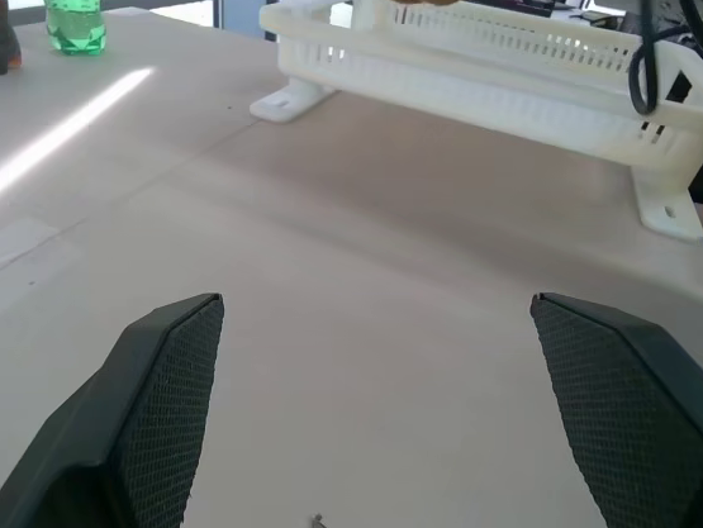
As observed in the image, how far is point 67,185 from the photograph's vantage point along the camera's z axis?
1.072ft

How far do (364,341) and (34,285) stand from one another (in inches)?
6.70

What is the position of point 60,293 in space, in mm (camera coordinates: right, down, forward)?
(-147, 15, 246)

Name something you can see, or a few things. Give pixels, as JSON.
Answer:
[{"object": "cream basket", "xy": [497, 52]}]

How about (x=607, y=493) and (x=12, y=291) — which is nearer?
(x=607, y=493)

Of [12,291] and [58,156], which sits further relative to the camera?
[58,156]

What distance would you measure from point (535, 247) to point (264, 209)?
18.4 cm

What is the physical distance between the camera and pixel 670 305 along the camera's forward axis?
30.7cm

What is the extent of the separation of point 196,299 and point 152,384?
29 millimetres

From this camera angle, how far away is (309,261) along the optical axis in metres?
0.292

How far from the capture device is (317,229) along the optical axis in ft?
1.056

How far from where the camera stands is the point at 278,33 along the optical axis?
1.223 feet

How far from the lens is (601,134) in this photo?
337mm

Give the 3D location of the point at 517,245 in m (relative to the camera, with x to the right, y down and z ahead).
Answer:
(0.112, -0.013, 0.342)

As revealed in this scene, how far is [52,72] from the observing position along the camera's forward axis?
0.492 metres

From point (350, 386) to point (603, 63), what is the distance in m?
0.472

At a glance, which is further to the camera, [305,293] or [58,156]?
[58,156]

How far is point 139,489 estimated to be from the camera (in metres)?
0.061
